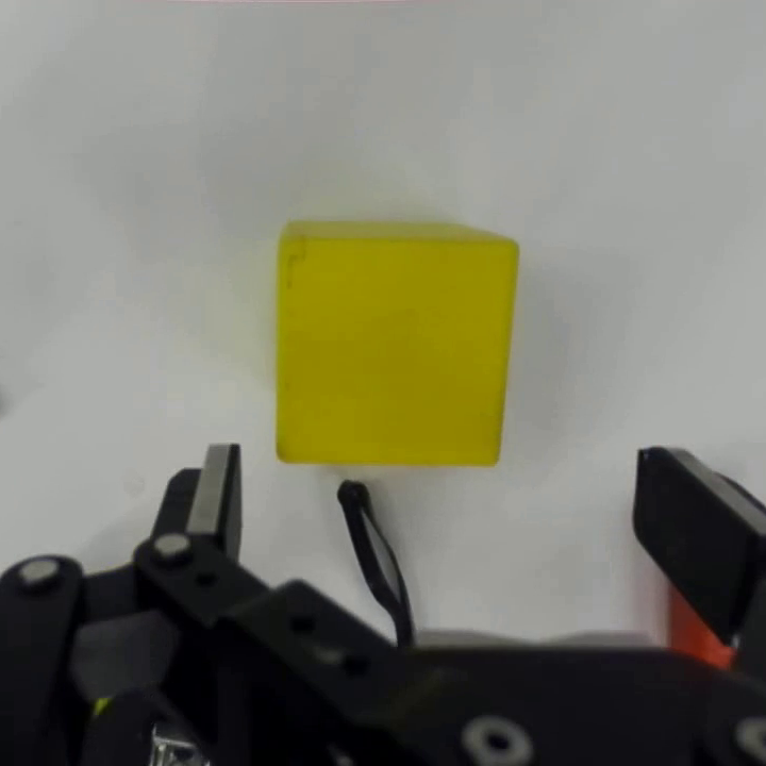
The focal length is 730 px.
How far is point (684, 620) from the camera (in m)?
0.22
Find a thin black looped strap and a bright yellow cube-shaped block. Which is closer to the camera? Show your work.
Thin black looped strap: pixel (390, 588), depth ≈ 22.0 cm
Bright yellow cube-shaped block: pixel (395, 288), depth ≈ 15.0 cm
Comparison: 15.0 < 22.0
Closer to the camera: bright yellow cube-shaped block
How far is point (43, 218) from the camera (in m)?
0.20
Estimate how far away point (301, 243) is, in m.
0.15
